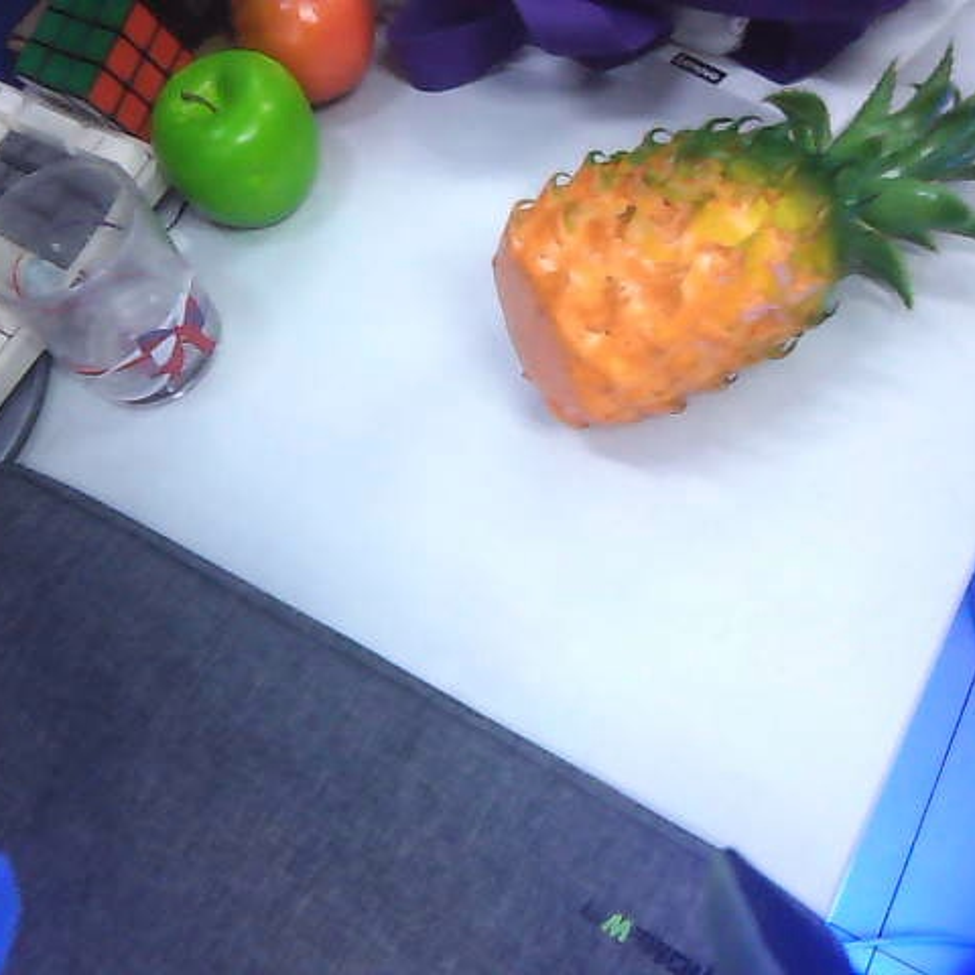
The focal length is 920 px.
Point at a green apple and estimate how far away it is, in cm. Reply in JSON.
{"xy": [234, 131], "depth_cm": 43.5}
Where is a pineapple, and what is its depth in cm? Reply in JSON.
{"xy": [673, 265], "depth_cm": 31.3}
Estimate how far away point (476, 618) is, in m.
0.371
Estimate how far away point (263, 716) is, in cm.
34.8
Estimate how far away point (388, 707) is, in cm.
34.0
